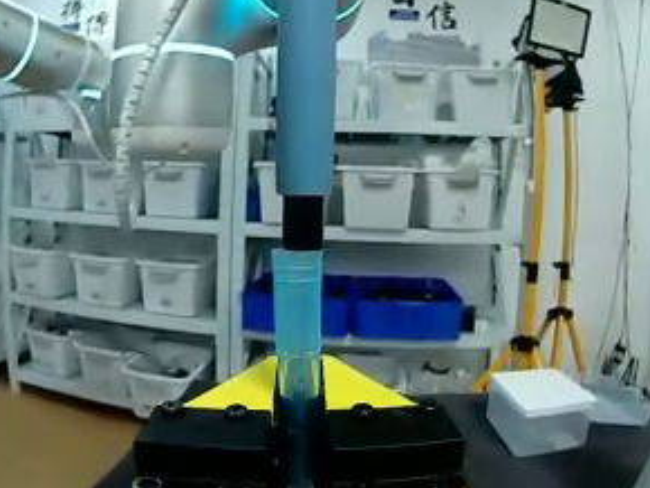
the spot at (328, 341) camera range - 1.81 meters
nearer item, the spot at (391, 144) vs the spot at (568, 39) - the spot at (568, 39)
the spot at (619, 330) to the spot at (406, 263) straight line - 1.33 meters
the spot at (406, 263) camera range - 2.35 meters
distance the spot at (646, 74) to the spot at (328, 341) - 2.34 meters
line length the spot at (411, 54) to the spot at (391, 144) - 0.53 meters
